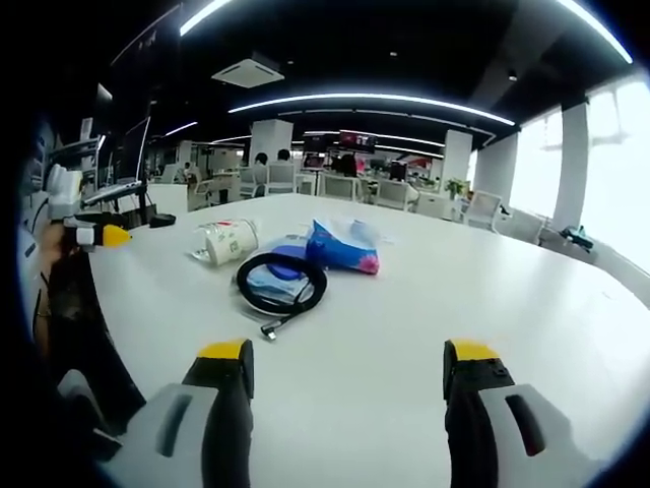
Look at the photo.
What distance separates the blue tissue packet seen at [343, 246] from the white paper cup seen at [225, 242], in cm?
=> 21.7
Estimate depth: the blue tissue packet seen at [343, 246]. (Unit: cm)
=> 38.2
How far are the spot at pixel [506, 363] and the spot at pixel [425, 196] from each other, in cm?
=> 255.4
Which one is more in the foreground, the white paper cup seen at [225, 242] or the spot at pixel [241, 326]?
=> spot at pixel [241, 326]
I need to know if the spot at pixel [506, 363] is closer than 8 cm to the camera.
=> no
